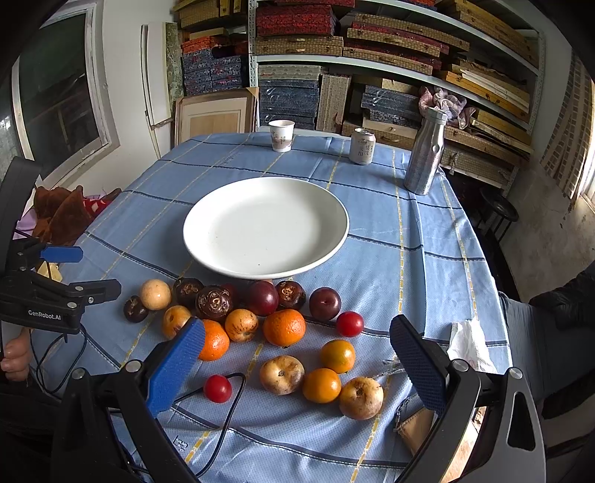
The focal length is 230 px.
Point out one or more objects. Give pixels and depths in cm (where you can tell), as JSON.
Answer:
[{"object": "paper cup", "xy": [282, 135], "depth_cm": 56.8}, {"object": "large white plate", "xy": [208, 208], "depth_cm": 37.6}, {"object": "can", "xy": [362, 146], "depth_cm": 52.7}, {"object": "pale round fruit", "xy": [155, 294], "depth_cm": 24.9}, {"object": "metal bottle", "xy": [425, 152], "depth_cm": 41.8}, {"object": "black cable", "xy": [228, 416]}]

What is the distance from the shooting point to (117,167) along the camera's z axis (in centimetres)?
102.9

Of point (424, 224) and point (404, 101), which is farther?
point (404, 101)

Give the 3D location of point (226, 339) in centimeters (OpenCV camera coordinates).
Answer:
(-7.8, 9.3, 22.7)

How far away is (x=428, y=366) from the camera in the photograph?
71mm

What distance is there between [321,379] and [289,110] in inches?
59.56

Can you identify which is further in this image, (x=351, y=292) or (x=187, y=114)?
(x=187, y=114)

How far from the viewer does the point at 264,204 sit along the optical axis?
16.32 inches

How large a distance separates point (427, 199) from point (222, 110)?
4.515ft

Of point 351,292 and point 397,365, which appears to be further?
point 351,292

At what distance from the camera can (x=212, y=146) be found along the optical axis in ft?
2.139

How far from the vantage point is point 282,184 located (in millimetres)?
432

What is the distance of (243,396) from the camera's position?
8.09 inches

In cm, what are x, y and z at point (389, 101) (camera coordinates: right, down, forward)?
(53.7, -90.2, 106.5)

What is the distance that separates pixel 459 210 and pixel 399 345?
19.02 inches

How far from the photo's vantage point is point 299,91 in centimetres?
117.6

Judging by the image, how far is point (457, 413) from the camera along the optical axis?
0.139ft

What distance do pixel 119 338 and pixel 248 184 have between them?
354mm
